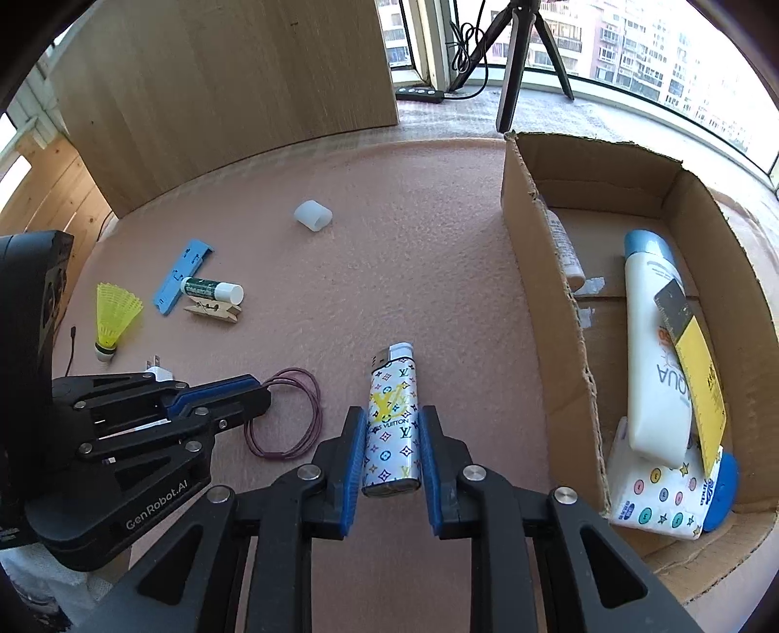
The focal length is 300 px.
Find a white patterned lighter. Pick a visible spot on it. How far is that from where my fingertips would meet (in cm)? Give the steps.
Where the fingertips would meet: pixel (393, 421), depth: about 12.9 cm
White patterned lighter: pixel (390, 467), depth: about 10.0 cm
Forward = object depth - fingertip depth = 10.0 - 12.9 = -2.9 cm
Right of the fingertips: about -0.1 cm
Down from the fingertips: about 0.9 cm
Straight-line distance = sqrt(forward^2 + right^2 + down^2) = sqrt((-2.9)^2 + (-0.1)^2 + 0.9^2) = 3.0 cm
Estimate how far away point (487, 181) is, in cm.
21.0
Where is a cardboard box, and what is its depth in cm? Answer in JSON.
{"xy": [604, 190], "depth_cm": 16.0}
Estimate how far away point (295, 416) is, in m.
0.165
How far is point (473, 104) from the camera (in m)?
0.275
